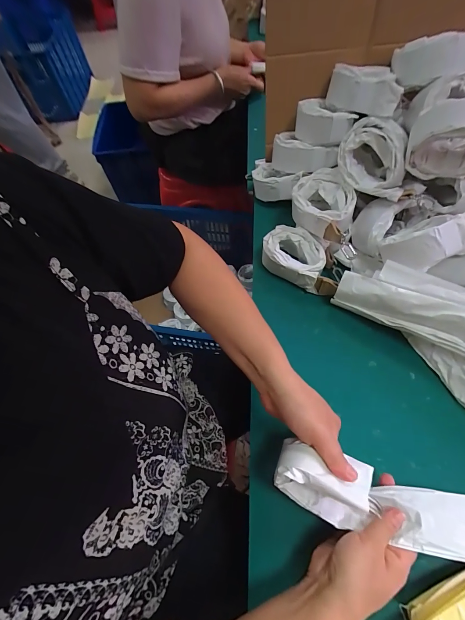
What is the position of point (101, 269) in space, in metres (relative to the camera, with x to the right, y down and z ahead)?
(-0.101, -0.031, 0.226)

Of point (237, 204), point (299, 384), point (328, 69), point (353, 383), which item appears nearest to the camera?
point (299, 384)

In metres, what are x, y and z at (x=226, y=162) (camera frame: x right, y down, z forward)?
(-0.020, -0.474, 0.950)

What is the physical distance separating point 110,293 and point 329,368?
325mm

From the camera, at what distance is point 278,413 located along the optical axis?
30.5cm

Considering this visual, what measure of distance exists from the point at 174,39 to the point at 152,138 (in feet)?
1.683

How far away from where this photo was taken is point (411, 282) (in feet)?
1.270

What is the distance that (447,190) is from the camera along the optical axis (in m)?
0.480

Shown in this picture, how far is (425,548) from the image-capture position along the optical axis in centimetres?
28.4

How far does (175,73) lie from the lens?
2.408ft

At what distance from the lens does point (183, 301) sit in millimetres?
371

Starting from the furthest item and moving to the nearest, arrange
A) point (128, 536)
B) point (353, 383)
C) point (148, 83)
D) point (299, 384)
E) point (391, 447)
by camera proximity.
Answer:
point (148, 83)
point (353, 383)
point (391, 447)
point (299, 384)
point (128, 536)

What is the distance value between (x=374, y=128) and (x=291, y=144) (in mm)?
144

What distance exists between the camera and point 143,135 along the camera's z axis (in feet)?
4.029

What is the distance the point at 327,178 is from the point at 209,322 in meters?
0.325

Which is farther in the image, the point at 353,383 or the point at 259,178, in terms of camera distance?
the point at 259,178

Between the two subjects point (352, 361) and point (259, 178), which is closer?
point (352, 361)

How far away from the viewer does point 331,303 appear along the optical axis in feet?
1.530

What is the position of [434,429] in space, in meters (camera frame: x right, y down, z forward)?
(0.260, 0.154, 0.380)

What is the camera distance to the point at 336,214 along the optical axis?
436mm

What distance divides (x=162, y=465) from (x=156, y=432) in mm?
30

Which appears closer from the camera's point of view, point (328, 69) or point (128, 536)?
point (128, 536)
